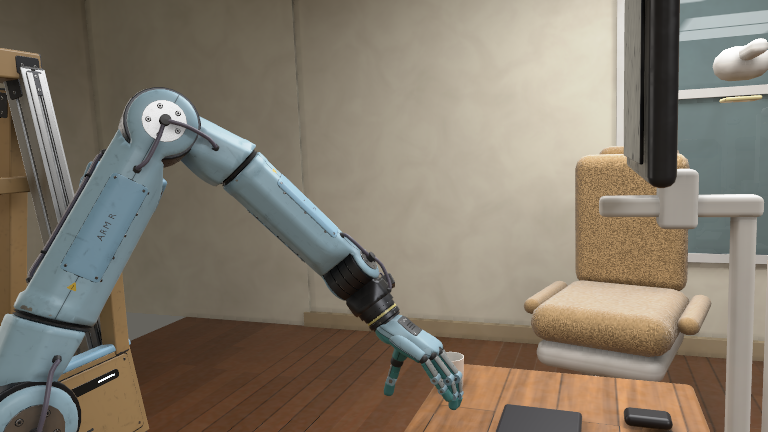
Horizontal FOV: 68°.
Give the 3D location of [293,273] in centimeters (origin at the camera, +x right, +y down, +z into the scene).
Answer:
(-80.5, 51.1, 510.9)

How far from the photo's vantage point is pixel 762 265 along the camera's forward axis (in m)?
3.87

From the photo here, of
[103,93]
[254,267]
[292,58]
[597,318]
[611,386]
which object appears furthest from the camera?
[103,93]

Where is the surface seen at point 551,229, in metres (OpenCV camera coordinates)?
(1.260, 0.102, 4.322)

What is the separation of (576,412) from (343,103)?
12.447 ft

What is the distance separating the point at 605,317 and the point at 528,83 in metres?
2.24

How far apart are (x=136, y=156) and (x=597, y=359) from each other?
90.66 inches

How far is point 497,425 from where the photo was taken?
52.32 inches

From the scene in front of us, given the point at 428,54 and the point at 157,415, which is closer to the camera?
the point at 157,415

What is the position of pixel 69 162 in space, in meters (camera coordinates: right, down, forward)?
(-2.951, -0.502, 5.391)

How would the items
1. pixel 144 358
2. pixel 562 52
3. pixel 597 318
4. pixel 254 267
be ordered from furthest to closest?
pixel 254 267
pixel 144 358
pixel 562 52
pixel 597 318

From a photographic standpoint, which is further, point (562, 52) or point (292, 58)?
point (292, 58)

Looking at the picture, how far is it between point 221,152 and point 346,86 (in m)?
4.03

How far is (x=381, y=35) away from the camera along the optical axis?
4.59 m

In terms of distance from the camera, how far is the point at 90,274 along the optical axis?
29.21 inches

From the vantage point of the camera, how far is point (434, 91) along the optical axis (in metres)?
4.50

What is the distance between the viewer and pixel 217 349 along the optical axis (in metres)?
4.60

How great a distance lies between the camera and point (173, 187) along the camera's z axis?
5.45m

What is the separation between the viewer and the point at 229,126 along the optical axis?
5.15 metres

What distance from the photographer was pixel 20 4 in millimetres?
4931

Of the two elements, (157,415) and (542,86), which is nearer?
(157,415)

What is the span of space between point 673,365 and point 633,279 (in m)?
1.31

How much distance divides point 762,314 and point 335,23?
3.82 metres
